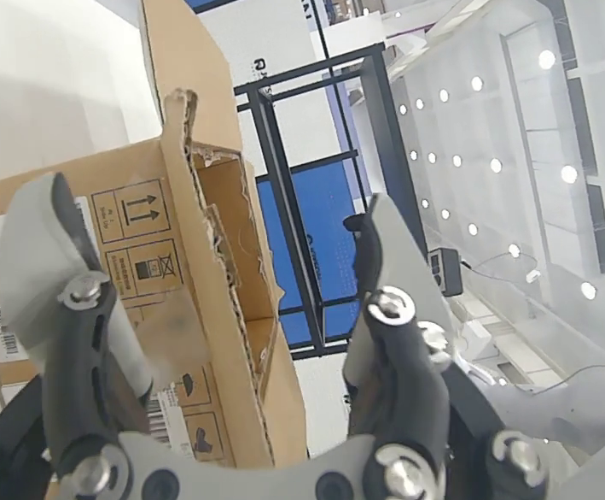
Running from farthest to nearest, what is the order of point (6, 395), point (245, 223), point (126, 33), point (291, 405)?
point (126, 33) > point (245, 223) > point (291, 405) > point (6, 395)

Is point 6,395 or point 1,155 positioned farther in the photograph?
point 1,155

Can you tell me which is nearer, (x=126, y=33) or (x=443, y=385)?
(x=443, y=385)

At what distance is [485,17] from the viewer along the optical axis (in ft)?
17.114

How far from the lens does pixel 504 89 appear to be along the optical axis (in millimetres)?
5398

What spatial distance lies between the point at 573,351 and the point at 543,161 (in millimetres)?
2410

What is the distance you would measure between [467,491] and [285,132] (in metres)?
3.277

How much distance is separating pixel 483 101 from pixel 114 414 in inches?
260.54

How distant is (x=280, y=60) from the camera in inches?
120.11

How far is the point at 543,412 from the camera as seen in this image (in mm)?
732

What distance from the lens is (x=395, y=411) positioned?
7.7cm

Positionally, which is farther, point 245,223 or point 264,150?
point 264,150

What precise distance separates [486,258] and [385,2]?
3944mm

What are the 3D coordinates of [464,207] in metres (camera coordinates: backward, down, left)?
(-6.453, -0.655, -2.443)

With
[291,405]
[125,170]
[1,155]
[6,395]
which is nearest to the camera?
[125,170]

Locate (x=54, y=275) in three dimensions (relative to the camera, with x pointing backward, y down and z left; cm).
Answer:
(-8.6, 0.6, 5.5)

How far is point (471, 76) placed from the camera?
5830 mm

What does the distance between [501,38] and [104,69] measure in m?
5.923

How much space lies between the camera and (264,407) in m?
0.376

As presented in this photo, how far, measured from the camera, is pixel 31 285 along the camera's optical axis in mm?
83

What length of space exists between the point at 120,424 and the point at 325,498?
1.63 inches

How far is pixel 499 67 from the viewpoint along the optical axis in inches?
210.30

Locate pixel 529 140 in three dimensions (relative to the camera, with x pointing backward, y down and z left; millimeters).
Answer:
(-5391, -1396, -2896)
